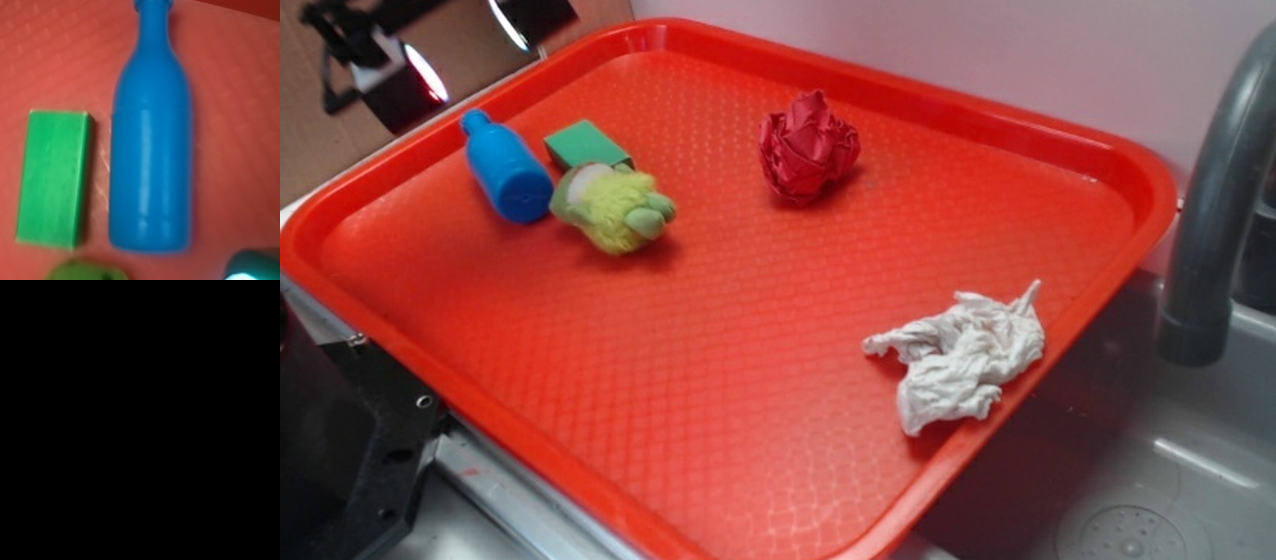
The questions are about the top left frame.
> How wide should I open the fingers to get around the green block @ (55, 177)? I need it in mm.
Best guess: 28 mm.
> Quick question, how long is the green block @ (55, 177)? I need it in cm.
Approximately 5.7 cm.
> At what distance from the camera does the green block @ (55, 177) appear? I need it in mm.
138 mm from the camera.
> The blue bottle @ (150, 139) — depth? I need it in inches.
About 4.8 in.
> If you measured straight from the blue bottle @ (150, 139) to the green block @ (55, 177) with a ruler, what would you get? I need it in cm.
About 4.3 cm apart.
